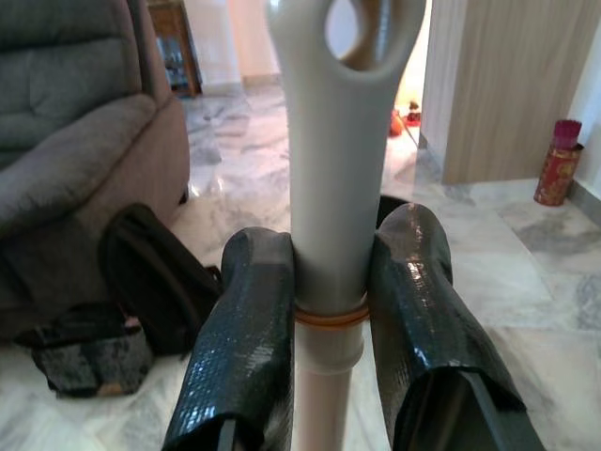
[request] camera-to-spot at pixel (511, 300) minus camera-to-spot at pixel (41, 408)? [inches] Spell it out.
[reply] Six inches.
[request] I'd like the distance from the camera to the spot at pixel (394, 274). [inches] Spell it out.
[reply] Three inches.
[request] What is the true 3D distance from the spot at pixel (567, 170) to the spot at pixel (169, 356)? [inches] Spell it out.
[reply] Fifty-nine inches.
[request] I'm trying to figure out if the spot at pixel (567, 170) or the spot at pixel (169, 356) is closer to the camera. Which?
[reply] The spot at pixel (169, 356).
